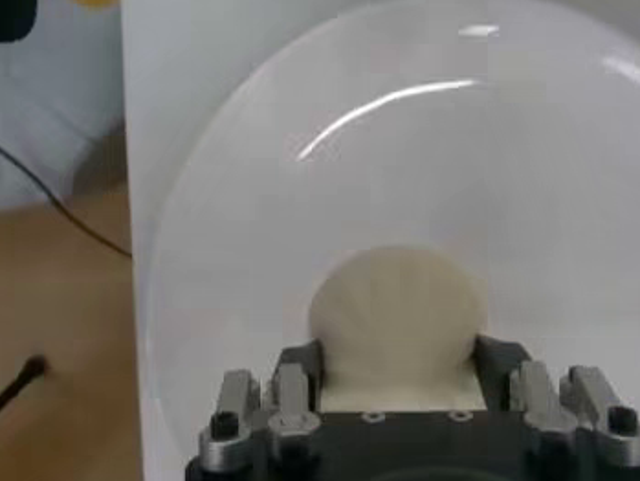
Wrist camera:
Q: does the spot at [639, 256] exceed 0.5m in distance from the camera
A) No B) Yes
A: A
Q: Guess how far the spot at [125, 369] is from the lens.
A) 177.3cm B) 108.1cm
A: B
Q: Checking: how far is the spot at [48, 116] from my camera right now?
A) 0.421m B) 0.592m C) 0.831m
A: C
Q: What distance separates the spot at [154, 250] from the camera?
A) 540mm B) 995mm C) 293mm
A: C
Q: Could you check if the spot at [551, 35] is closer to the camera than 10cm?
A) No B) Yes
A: A
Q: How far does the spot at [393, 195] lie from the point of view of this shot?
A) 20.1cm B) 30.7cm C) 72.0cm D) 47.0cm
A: B
